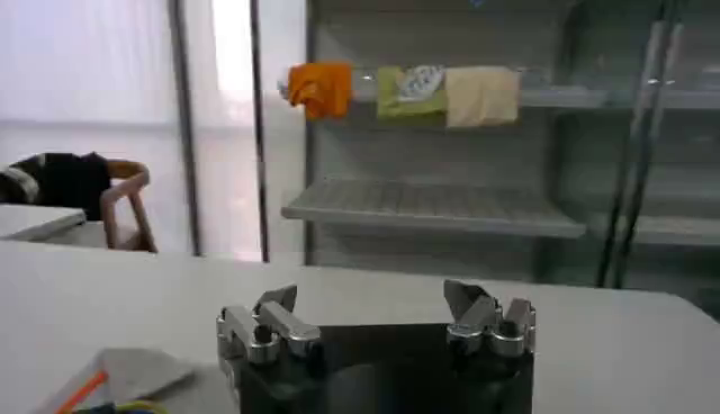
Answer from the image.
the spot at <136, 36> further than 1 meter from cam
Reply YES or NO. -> YES
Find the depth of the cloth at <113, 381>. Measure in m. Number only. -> 0.31
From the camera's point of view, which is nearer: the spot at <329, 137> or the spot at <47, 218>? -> spot at <47, 218>
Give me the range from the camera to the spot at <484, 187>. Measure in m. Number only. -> 1.44
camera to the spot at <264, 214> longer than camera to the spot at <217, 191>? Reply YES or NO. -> NO
